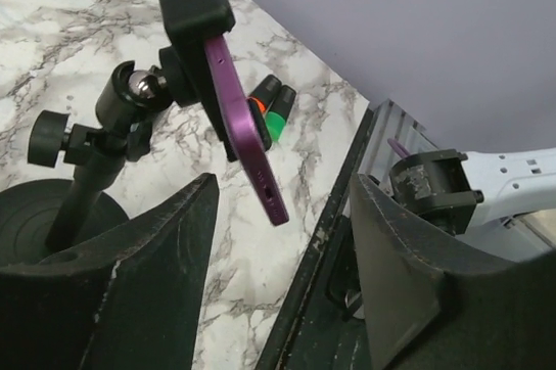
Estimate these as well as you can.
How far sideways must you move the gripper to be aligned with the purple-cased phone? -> left by 1.1 centimetres
